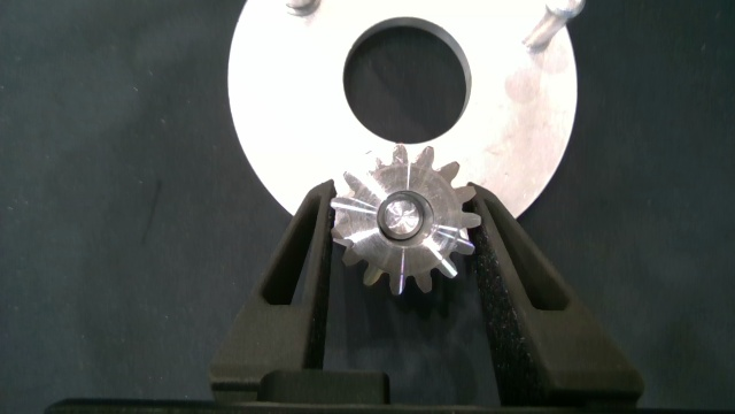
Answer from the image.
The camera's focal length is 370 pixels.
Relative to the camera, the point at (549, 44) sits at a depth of 145 mm.
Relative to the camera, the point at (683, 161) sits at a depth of 157 mm.
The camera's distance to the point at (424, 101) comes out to 147 mm.
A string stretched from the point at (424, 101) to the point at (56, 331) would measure 161 mm.
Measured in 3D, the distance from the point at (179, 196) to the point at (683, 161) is 206 mm.
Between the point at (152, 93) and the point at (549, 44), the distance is 154 mm.
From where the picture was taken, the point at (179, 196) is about 139 mm away.
